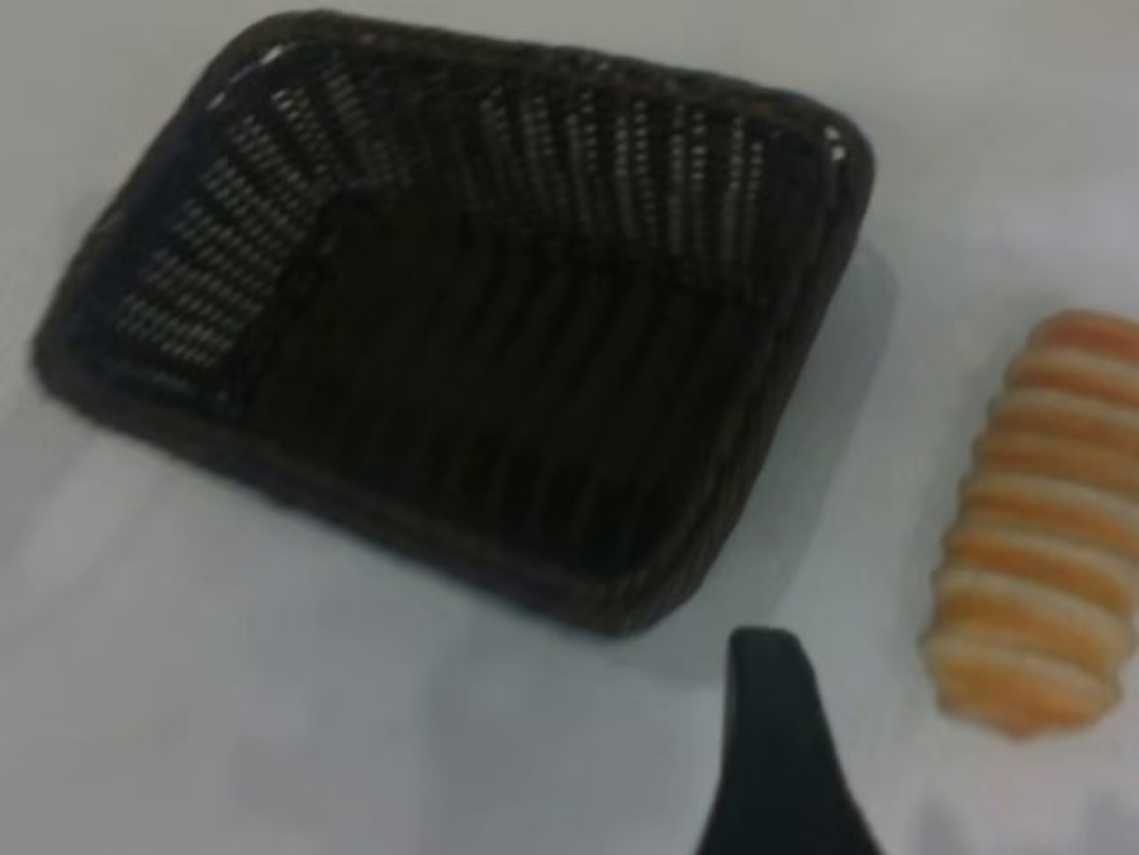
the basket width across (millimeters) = 187
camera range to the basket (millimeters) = 470
